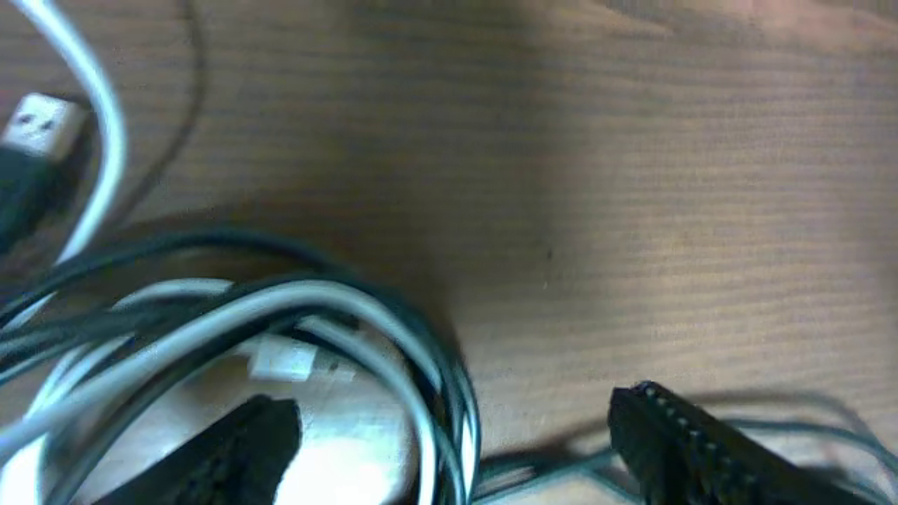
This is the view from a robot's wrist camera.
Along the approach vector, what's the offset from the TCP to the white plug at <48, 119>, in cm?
About 3.2 centimetres.
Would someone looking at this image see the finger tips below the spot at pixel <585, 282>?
Yes.
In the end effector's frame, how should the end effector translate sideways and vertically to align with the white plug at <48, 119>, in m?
Left by 0.089 metres and up by 0.055 metres.
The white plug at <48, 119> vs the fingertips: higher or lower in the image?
Higher.
